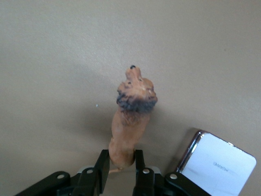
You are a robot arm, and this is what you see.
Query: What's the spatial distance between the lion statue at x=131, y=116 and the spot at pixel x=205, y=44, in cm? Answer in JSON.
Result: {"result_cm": 13.3}
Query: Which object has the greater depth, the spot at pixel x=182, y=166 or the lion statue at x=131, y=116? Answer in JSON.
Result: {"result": "spot at pixel x=182, y=166"}
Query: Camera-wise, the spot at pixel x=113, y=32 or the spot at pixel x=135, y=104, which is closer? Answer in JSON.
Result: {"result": "spot at pixel x=135, y=104"}
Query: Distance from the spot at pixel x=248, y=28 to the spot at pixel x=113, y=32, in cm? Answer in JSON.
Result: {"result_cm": 16.0}
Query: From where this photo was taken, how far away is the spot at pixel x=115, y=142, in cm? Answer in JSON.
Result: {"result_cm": 14.2}
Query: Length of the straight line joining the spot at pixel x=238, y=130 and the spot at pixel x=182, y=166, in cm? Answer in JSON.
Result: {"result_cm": 8.4}
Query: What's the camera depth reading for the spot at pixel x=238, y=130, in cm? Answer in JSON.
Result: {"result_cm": 19.6}
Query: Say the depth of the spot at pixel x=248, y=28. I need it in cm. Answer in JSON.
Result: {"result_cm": 18.6}
